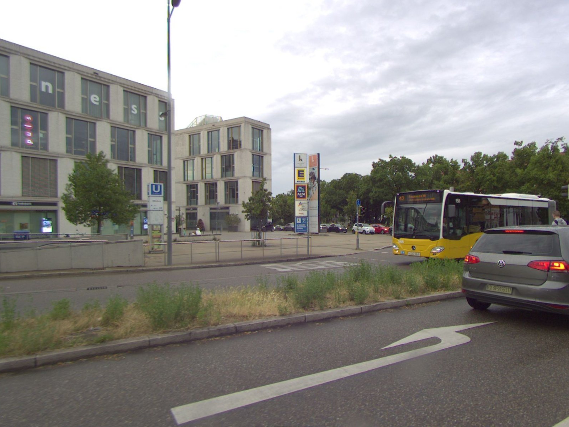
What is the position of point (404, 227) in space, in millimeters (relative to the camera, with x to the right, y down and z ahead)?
(5310, 588, 15487)

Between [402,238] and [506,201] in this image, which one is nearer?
[402,238]

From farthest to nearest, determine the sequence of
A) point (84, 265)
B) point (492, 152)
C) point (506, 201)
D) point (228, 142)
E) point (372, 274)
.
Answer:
point (492, 152) > point (228, 142) > point (506, 201) > point (84, 265) > point (372, 274)

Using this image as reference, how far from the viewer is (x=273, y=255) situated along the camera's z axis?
16.5 m

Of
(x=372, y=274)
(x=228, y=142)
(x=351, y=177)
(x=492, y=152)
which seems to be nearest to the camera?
(x=372, y=274)

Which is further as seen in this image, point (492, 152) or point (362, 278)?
point (492, 152)

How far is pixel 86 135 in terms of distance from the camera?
3447 cm

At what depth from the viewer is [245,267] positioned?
12713mm

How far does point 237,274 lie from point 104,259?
5.44 meters

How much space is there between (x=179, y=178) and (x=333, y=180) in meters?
34.6

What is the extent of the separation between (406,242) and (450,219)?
77.8 inches

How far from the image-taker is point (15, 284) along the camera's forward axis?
9.26 meters

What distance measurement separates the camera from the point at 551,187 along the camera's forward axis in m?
49.8

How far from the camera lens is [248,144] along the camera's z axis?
5282cm

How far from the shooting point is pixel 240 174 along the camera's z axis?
52057 mm

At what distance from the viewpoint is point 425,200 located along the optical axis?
14424mm

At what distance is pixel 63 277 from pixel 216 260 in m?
5.51

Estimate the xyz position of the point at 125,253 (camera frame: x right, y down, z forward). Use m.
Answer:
(-6.04, 1.45, 13.24)

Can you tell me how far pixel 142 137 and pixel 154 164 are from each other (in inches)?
124

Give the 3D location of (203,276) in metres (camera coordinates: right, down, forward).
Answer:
(-2.51, 1.88, 10.84)

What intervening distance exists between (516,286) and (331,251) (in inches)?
576

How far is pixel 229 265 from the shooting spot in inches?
530

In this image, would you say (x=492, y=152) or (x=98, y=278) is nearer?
(x=98, y=278)
